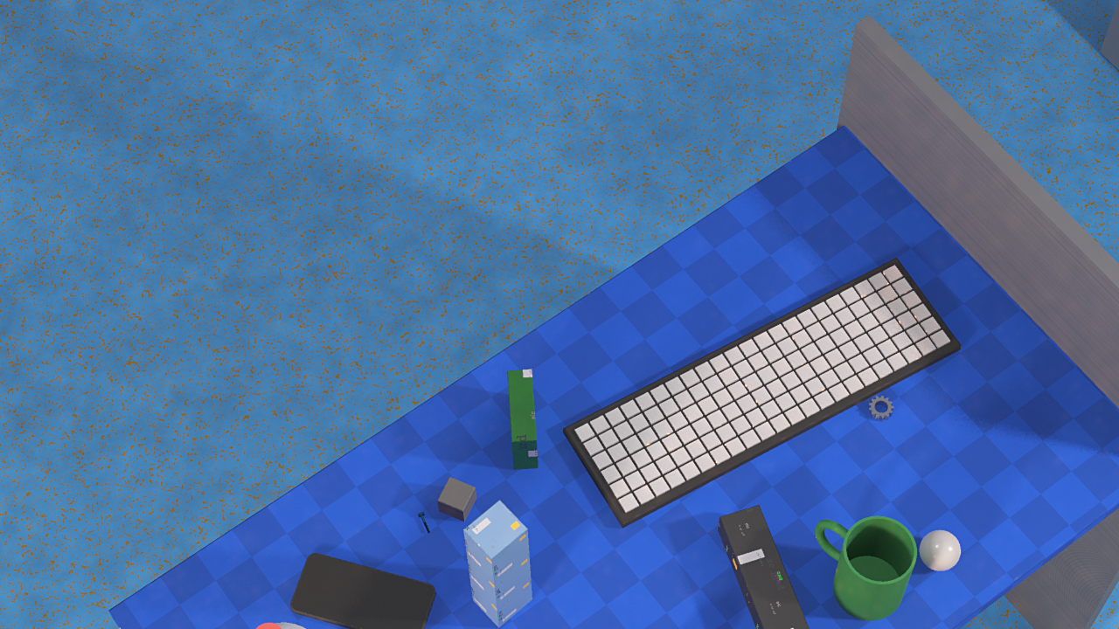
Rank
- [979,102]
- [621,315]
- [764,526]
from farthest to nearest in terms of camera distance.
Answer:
[979,102]
[621,315]
[764,526]

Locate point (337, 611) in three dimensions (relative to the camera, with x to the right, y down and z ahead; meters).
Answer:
(-0.233, 0.310, 2.254)

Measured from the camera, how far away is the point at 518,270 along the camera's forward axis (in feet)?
10.43

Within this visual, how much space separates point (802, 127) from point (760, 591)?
122.0cm

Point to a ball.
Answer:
[940, 550]

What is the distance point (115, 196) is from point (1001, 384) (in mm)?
1470

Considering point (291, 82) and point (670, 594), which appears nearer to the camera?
point (670, 594)

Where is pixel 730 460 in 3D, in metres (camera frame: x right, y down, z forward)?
(0.184, 0.158, 2.324)

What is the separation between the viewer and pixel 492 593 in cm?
217.2

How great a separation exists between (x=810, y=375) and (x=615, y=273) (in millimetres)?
840

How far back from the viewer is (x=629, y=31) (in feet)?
11.10

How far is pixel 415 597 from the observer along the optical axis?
2.26 meters

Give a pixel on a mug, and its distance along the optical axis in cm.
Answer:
[873, 561], 227.7 cm

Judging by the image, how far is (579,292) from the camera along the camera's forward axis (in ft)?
10.37

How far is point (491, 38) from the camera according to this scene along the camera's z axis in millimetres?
3379

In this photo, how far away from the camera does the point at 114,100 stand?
131.17 inches

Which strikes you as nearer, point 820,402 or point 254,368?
point 820,402

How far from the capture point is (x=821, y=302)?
2414 mm

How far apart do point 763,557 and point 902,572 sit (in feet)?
0.48
